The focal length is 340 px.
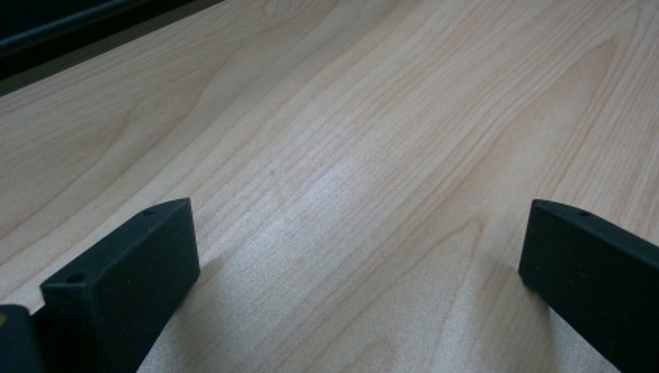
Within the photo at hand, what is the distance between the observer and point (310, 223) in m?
0.107

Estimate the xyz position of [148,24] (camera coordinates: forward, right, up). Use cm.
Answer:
(17.6, -9.5, 8.6)

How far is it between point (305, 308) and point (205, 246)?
36 millimetres

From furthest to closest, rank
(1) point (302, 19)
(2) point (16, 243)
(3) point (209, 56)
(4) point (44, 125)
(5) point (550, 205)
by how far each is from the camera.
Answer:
(1) point (302, 19) > (3) point (209, 56) > (4) point (44, 125) > (2) point (16, 243) > (5) point (550, 205)

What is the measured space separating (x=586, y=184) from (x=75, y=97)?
0.665 feet

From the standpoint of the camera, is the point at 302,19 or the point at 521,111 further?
the point at 302,19

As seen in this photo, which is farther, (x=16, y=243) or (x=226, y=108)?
(x=226, y=108)

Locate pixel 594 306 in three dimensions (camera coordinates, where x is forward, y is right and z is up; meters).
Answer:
(0.065, 0.052, -0.024)

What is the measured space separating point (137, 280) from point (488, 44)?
18.2 centimetres

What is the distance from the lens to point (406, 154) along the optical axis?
124 mm

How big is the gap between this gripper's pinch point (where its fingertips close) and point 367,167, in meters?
0.017

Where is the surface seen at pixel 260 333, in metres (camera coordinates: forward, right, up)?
(0.087, -0.018, -0.038)

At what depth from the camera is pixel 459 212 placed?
4.32 inches

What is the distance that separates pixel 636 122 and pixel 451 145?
8.0cm

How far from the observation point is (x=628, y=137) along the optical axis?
131 millimetres

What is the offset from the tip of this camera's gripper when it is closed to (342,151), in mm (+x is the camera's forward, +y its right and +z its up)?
(11, -5, 20)

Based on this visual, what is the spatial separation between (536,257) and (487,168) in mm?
49

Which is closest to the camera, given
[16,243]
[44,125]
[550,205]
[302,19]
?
[550,205]

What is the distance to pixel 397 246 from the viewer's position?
4.02 inches

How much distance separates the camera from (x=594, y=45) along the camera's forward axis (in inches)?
6.73

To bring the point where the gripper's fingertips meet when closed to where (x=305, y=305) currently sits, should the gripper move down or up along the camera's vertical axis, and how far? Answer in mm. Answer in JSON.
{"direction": "down", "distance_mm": 25}

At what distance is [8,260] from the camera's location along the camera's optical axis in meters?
0.098

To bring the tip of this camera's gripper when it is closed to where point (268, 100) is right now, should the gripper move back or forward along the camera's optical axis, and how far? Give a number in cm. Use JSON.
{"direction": "forward", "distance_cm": 2.8}

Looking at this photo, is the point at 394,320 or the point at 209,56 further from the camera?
the point at 209,56

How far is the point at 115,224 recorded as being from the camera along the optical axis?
0.344 ft

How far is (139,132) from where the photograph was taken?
0.424 feet

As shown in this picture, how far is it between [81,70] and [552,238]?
19.2cm
